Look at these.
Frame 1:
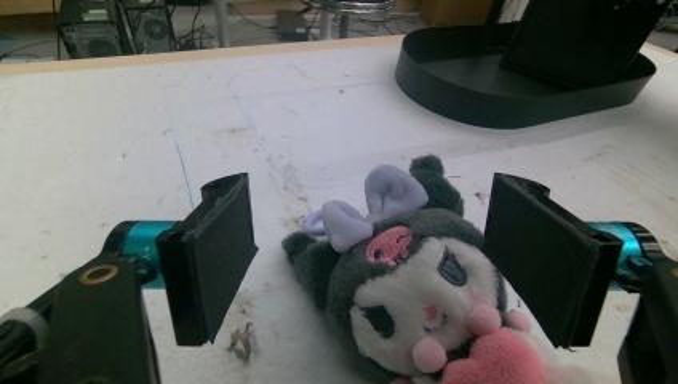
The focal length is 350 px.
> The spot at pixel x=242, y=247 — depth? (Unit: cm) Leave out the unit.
9
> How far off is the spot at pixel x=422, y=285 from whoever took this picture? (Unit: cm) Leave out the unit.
12
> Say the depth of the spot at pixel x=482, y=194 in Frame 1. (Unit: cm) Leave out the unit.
23
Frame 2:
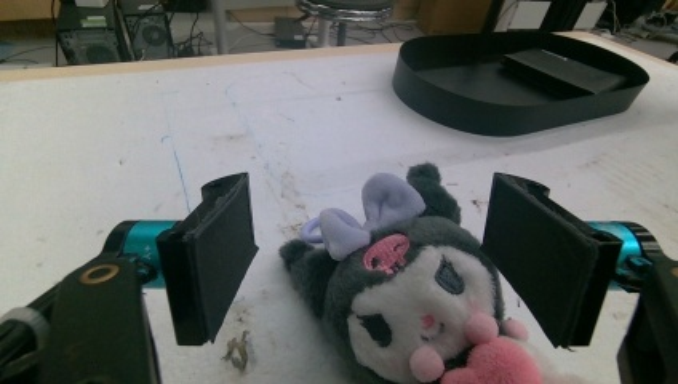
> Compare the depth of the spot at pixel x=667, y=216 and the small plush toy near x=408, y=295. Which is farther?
spot at pixel x=667, y=216
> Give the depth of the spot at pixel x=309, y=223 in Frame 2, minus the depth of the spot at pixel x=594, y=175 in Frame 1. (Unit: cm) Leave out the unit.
-6
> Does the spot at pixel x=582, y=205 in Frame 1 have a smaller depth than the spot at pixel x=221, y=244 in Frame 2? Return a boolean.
False
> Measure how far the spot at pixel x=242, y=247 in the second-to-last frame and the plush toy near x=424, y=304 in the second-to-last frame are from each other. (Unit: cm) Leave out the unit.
6
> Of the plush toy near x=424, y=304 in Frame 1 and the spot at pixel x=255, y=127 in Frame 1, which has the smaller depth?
plush toy near x=424, y=304 in Frame 1
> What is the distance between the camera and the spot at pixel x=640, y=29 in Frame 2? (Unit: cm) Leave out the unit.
340
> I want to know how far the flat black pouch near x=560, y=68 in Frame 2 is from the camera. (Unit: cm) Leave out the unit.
39
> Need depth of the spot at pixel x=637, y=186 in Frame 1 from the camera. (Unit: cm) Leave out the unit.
25
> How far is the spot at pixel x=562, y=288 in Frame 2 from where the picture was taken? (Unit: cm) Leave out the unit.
8
